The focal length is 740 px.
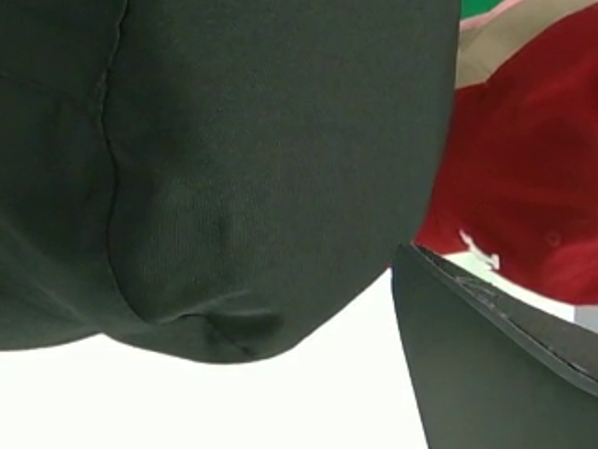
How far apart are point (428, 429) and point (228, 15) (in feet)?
0.320

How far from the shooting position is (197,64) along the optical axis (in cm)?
16.5

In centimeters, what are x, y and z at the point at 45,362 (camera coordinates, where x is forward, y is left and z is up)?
(38.5, 13.6, -7.4)

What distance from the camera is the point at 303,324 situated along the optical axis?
0.217 metres

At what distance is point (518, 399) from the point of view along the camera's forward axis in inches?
3.85

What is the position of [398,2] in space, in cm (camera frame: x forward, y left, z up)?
(20.2, -2.7, 6.0)

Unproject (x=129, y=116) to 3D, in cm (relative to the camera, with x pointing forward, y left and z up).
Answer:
(16.7, 4.0, 2.5)

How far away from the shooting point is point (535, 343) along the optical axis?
9.7 centimetres

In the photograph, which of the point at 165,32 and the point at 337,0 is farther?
the point at 337,0

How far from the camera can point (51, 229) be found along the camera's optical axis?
189 mm

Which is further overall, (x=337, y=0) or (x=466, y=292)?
(x=337, y=0)

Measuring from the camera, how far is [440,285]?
0.416 ft

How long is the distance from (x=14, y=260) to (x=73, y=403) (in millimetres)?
201

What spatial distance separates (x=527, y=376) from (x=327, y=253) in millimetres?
114

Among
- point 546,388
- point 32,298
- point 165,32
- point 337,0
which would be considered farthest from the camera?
point 32,298

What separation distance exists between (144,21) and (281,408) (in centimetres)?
40.7

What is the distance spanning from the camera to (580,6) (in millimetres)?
441

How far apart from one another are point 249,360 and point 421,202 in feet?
0.238

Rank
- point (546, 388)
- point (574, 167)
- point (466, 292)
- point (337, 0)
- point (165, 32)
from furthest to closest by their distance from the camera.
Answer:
point (574, 167) → point (337, 0) → point (165, 32) → point (466, 292) → point (546, 388)

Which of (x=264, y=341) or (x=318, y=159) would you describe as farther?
(x=264, y=341)

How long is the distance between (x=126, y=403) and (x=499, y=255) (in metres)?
0.236

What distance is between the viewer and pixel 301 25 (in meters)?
0.179

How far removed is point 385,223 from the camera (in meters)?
0.220
